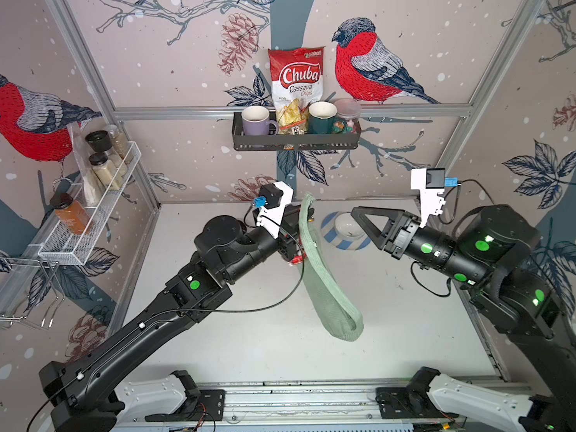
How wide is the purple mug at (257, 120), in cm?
8.8
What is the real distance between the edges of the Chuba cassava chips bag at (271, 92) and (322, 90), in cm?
16.4
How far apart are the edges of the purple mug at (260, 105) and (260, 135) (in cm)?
9.0
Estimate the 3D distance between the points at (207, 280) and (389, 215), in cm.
30.5
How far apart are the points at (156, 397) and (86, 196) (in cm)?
49.9
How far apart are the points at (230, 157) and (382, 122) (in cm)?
58.5
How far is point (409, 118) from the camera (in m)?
1.011
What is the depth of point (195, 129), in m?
1.029
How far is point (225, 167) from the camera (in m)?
1.157
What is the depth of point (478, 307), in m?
0.398
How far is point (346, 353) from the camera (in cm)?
83.7
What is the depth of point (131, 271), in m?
1.075
